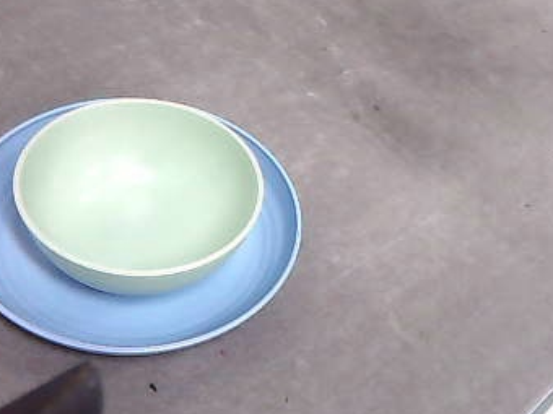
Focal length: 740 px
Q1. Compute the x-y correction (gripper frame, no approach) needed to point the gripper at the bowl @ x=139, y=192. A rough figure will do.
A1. 16 cm left, 10 cm down

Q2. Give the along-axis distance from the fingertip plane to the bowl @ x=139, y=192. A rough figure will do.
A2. ~36 cm

